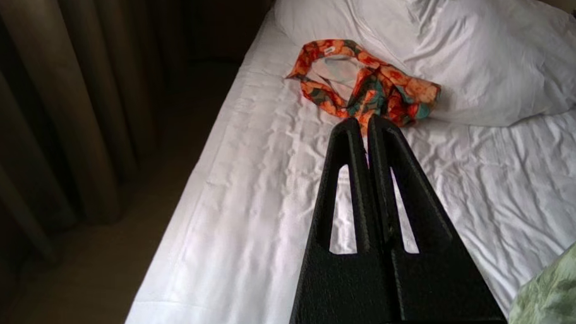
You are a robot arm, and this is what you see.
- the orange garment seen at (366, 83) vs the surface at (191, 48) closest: The orange garment seen at (366, 83)
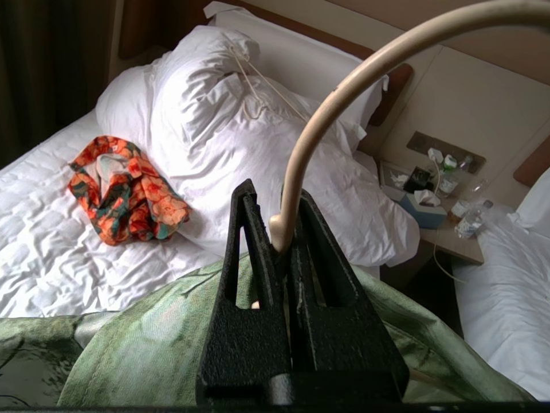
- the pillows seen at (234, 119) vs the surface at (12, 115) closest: The pillows seen at (234, 119)
